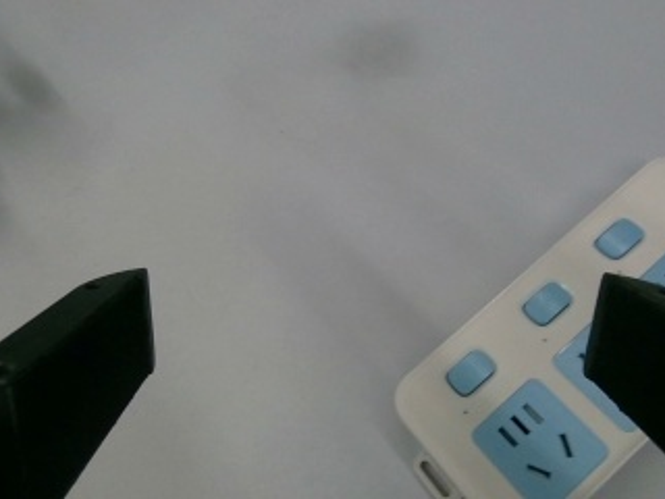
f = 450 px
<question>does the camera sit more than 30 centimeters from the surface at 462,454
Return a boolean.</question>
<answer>false</answer>
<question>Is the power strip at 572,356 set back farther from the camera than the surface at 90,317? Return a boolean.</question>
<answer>true</answer>
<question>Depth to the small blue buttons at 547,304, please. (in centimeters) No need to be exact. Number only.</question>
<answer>18</answer>
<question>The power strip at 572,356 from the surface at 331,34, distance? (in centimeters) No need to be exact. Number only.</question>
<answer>25</answer>
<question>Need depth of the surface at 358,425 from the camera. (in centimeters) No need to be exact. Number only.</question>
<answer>20</answer>
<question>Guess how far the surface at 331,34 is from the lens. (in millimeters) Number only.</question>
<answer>313</answer>
